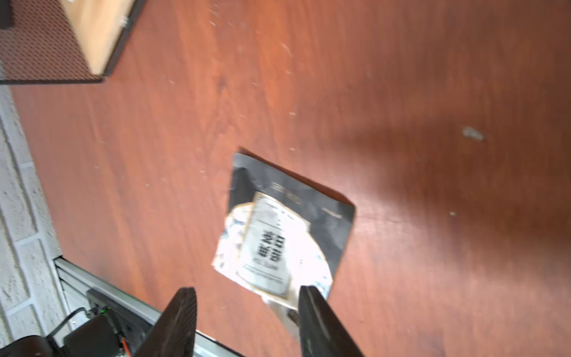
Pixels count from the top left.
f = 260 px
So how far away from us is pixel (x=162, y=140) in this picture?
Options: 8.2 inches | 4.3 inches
8.2 inches
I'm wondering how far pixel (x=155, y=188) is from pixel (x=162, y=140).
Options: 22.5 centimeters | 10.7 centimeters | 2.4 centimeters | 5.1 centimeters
5.1 centimeters
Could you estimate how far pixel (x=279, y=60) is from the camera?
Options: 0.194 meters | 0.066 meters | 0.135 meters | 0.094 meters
0.135 meters
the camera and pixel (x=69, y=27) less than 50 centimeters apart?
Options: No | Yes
Yes
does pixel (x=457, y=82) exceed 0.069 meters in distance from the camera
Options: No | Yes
Yes
